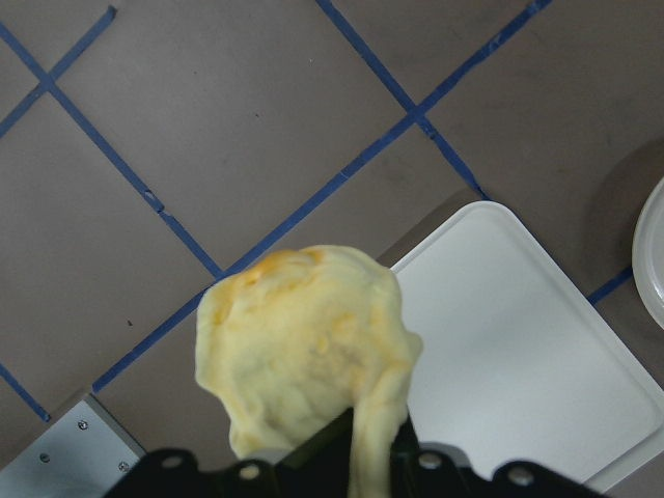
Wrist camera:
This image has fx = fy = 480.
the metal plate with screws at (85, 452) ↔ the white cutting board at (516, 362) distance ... 44.2cm
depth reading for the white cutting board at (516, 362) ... 45.9cm
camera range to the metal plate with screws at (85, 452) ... 49.4cm
